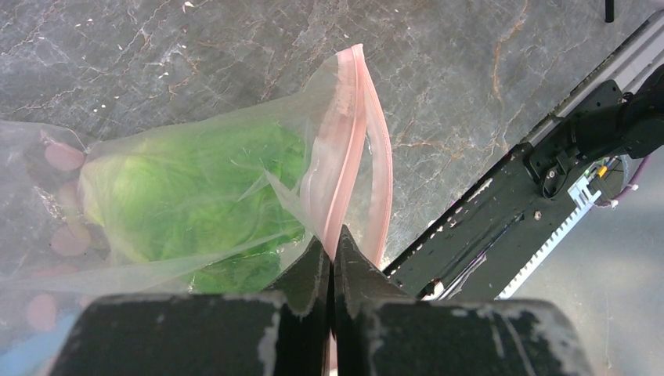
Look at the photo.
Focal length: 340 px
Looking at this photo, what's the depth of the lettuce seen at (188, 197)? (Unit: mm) Estimated at 311 millimetres.
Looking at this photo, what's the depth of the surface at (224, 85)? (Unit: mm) Estimated at 327 millimetres.
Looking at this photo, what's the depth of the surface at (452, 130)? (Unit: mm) Estimated at 400 millimetres.
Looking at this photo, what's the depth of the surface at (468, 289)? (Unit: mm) Estimated at 390 millimetres.
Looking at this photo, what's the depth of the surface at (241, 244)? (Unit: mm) Estimated at 315 millimetres.
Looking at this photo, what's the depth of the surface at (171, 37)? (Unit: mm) Estimated at 315 millimetres.
